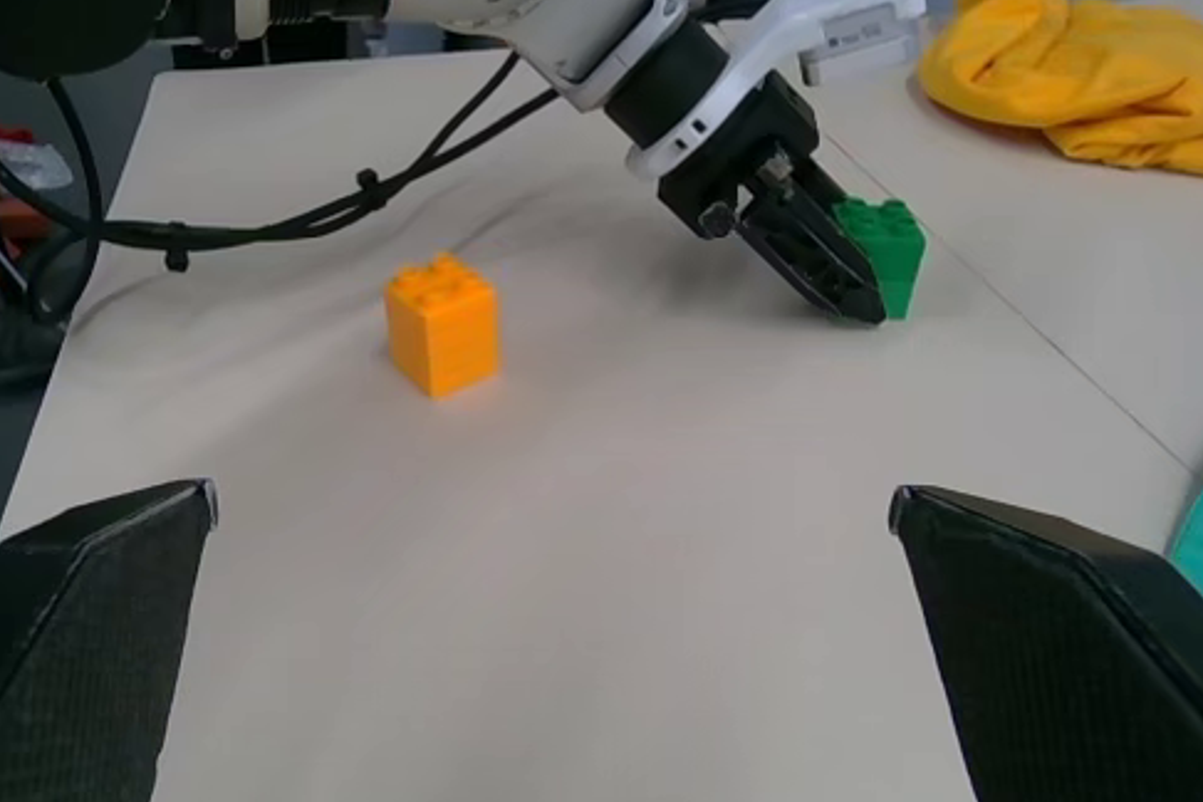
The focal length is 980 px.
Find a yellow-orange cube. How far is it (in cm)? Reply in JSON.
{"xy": [444, 300], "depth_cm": 34.3}
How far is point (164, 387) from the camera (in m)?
0.368
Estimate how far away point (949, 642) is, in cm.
9.1
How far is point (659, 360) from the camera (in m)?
0.376
